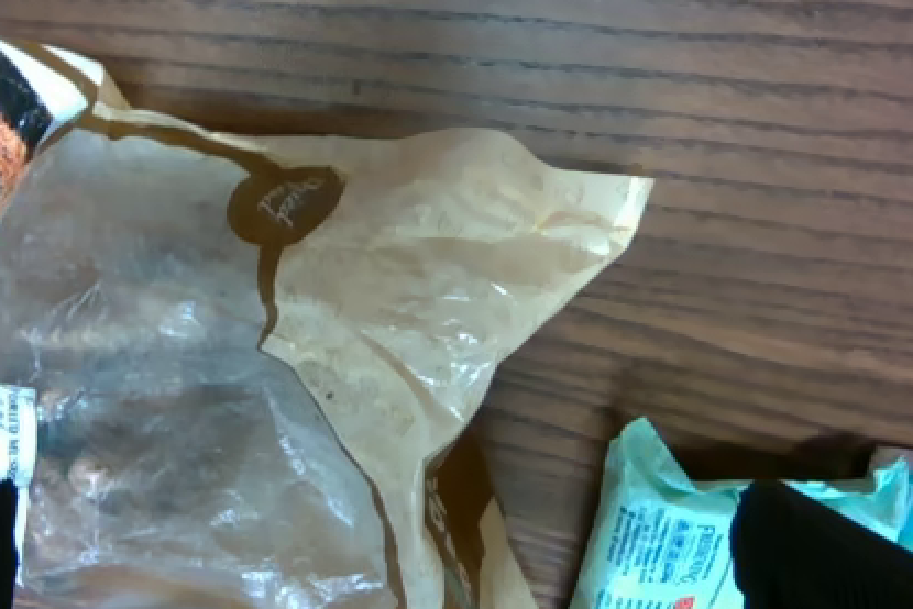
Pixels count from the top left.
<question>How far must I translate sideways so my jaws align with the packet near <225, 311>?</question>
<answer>Probably 1.3 inches to the left.</answer>
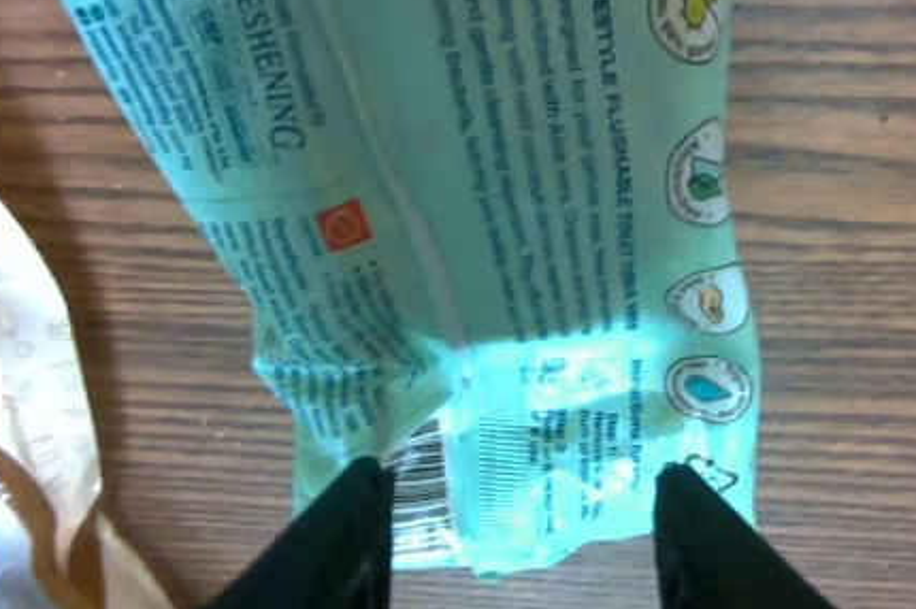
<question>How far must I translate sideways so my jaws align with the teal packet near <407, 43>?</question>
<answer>Probably 0.7 inches to the left.</answer>
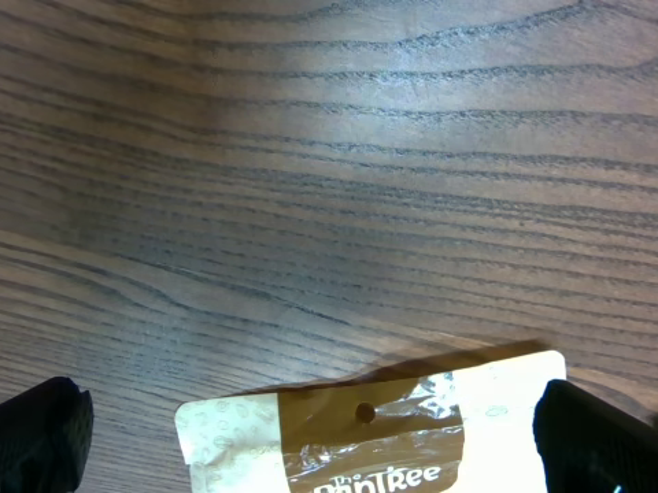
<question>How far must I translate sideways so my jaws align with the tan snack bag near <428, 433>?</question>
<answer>Probably 2.0 inches to the right.</answer>
